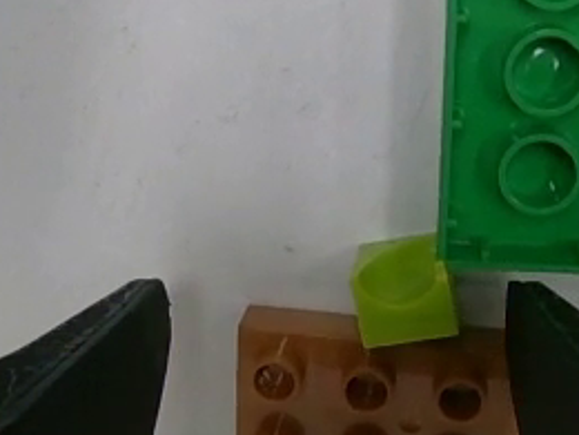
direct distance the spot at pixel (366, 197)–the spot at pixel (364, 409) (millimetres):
37
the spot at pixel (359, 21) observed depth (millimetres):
142
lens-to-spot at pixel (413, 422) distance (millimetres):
153
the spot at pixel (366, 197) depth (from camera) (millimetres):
152
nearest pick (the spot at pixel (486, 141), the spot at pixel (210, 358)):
spot at pixel (486, 141)
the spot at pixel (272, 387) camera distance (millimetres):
157
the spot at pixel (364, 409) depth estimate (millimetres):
152
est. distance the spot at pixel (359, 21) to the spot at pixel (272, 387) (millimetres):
66
